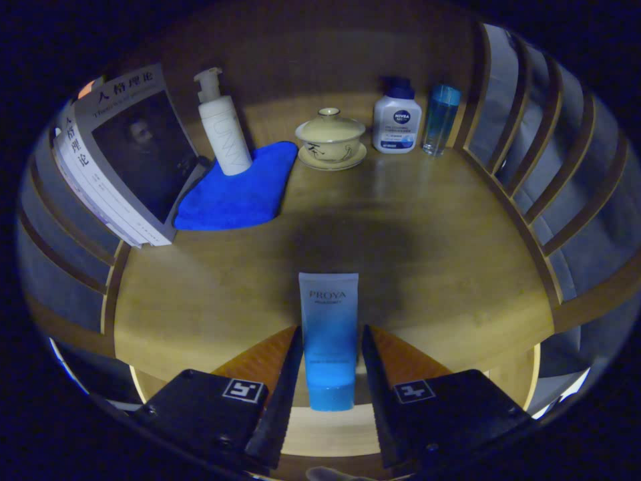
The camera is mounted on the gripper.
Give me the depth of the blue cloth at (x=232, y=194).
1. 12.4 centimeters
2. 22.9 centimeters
2.
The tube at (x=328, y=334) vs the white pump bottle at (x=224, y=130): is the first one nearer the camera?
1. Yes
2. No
1.
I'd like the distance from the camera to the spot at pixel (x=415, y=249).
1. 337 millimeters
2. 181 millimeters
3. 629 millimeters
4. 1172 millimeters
2.
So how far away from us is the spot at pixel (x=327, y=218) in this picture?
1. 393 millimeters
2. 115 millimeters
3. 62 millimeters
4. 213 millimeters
4.
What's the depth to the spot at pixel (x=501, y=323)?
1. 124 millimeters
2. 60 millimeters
1.
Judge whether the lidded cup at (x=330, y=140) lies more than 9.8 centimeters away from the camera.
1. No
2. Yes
2.
